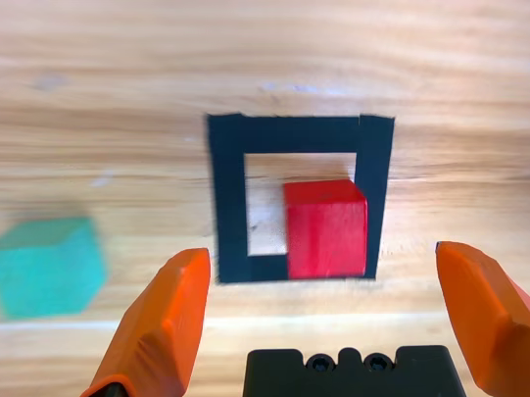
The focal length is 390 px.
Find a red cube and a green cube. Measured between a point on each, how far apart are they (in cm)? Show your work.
Red cube: at (325, 211), depth ≈ 18.2 cm
Green cube: at (47, 270), depth ≈ 18.9 cm
Difference across the image ≈ 14.0 cm
Depth difference = 18.9 - 18.2 = 0.7 cm
Straight-line distance = sqrt(difference across the image^2 + depth difference^2) = sqrt(14.0^2 + 0.7^2) = 14.0 cm
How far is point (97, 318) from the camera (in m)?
0.249
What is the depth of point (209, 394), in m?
0.282
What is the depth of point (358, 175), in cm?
22.4
